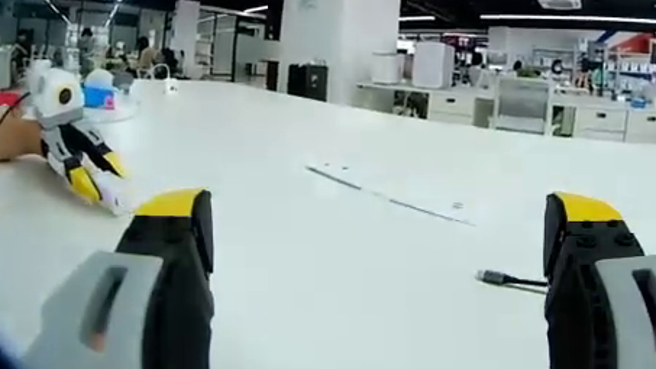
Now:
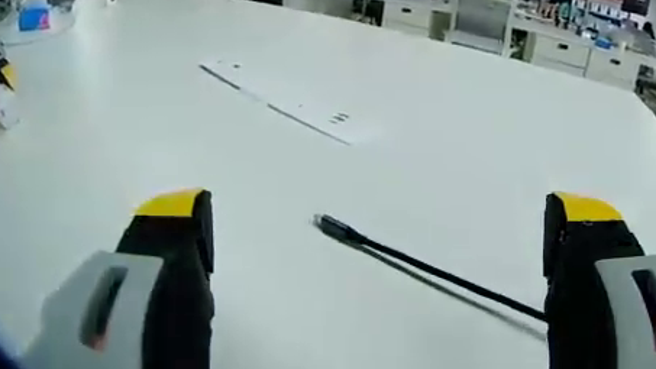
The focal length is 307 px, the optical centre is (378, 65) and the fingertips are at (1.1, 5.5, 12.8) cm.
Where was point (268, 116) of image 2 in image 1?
[387, 208]
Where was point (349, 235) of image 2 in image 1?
[506, 279]
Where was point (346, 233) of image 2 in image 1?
[504, 279]
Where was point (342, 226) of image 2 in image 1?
[500, 275]
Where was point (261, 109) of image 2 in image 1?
[380, 203]
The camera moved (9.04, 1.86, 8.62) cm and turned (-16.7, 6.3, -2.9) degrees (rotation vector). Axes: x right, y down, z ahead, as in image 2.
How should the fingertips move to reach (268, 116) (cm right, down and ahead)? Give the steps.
Match in image 1: (387, 208)
Lens distortion: too large to triangulate
Estimated depth ≈ 30.1 cm
Right of the camera ≈ -11.4 cm
Down from the camera ≈ 5.3 cm
Offset = (right, down, depth) - fingertips = (-11.4, 5.3, 30.1) - (1.1, 5.5, 12.8) = (-12.5, -0.2, 17.3) cm
Between the fingers? no
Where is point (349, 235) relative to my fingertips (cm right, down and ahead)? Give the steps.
Match in image 1: (506, 279)
Lens distortion: too large to triangulate
Estimated depth ≈ 15.9 cm
Right of the camera ≈ -1.7 cm
Down from the camera ≈ 9.9 cm
Offset = (right, down, depth) - fingertips = (-1.7, 9.9, 15.9) - (1.1, 5.5, 12.8) = (-2.8, 4.4, 3.1) cm
Between the fingers? no
